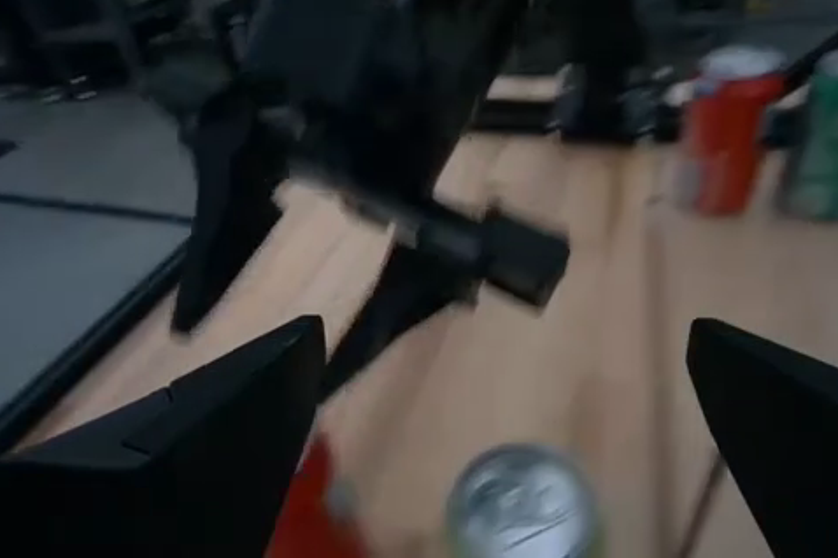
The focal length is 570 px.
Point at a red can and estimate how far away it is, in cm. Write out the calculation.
Location: (740, 83)
Endpoints: (699, 212), (749, 46)
Span in pixels = √((749 - 699)² + (212 - 46)²) = 173 px
Real span ≈ 13.6 cm
Depth = focal length · real span / span in pixels = 570 · 13.6 / 173 = 44.8 cm
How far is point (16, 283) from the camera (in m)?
2.115
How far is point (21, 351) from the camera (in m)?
1.817
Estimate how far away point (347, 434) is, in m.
0.399
